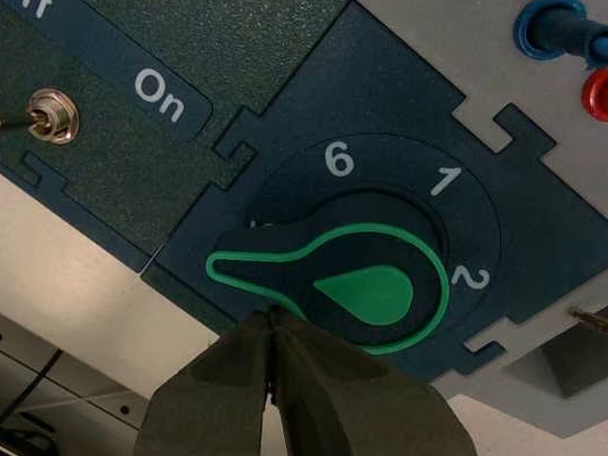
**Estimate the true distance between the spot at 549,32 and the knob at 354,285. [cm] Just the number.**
7.1

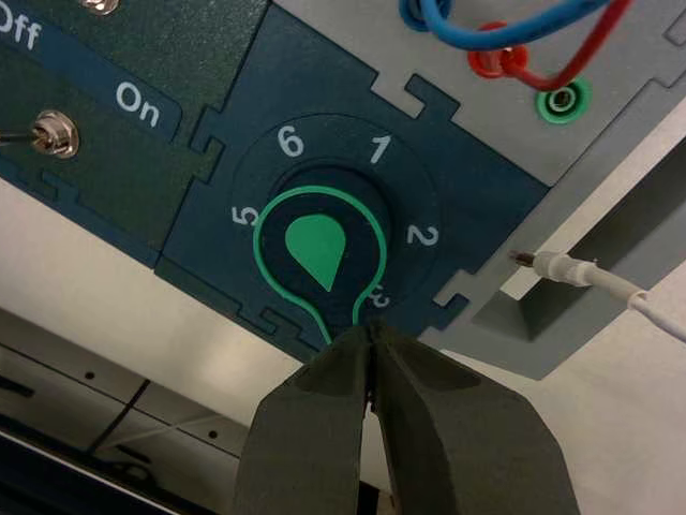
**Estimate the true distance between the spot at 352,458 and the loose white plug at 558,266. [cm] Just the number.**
8.2

